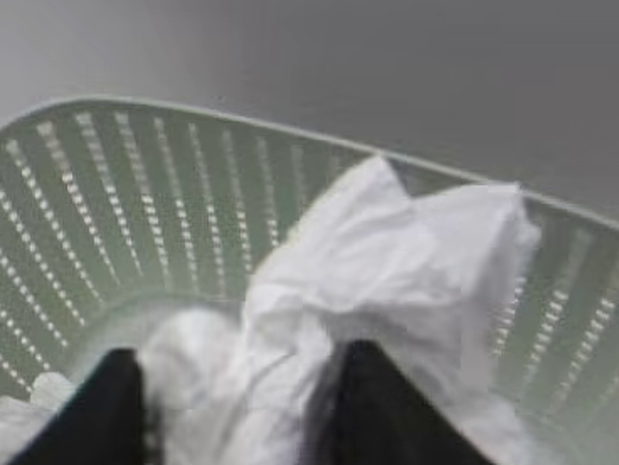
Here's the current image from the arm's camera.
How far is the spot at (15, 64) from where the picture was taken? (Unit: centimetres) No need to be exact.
40 cm
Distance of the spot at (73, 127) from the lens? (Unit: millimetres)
305 mm
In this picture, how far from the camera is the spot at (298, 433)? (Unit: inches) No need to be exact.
5 in
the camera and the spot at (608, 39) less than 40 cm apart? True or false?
True
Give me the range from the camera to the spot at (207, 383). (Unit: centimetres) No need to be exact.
12 cm
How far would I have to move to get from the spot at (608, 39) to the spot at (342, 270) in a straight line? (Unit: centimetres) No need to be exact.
20 cm
